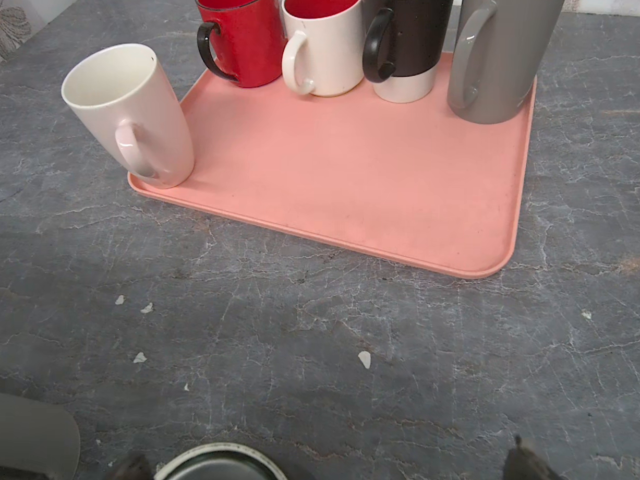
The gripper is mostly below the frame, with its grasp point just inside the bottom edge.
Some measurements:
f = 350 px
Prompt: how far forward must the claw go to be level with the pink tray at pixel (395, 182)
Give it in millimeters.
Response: 272mm

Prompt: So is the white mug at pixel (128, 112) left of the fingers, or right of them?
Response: left

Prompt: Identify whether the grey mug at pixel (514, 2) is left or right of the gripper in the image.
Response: right

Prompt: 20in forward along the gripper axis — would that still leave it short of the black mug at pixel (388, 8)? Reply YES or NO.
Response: NO

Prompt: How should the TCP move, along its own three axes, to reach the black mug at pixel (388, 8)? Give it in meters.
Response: right: 0.057m, up: 0.140m, forward: 0.307m

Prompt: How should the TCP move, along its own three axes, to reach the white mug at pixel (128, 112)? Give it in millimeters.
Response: left: 156mm, up: 67mm, forward: 245mm

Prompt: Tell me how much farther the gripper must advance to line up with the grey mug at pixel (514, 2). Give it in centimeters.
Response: 26.1cm

